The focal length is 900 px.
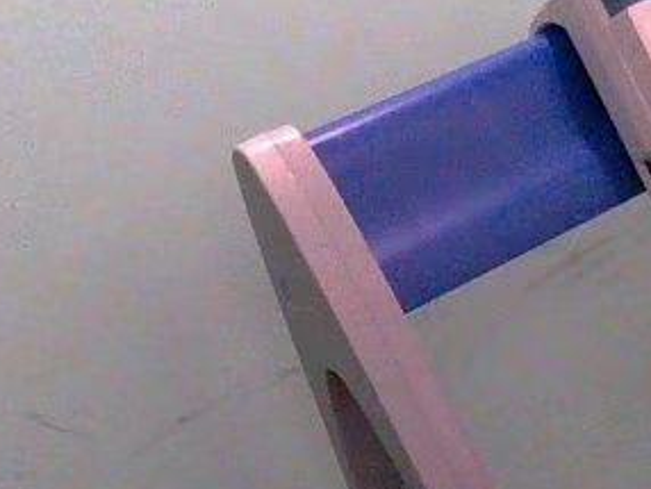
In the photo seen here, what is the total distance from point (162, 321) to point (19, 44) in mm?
121

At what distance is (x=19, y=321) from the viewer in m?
0.37

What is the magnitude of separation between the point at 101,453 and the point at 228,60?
6.83 inches

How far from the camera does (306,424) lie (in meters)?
0.41

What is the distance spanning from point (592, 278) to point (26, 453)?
27.1 centimetres

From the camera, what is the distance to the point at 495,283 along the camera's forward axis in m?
0.42

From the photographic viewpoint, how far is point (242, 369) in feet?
1.29

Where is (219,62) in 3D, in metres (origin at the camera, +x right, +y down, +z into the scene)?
(-0.043, -0.073, 0.377)

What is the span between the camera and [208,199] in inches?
15.05

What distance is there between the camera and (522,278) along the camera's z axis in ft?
1.38

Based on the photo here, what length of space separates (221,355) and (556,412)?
0.17 meters

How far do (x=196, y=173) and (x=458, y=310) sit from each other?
13.3 centimetres

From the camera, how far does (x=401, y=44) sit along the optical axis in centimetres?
39.7

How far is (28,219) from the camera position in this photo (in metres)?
0.36

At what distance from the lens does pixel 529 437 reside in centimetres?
42.6

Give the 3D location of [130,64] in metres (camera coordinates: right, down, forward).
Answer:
(-0.076, -0.070, 0.368)

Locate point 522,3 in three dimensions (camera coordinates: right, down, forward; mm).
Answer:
(88, -106, 407)
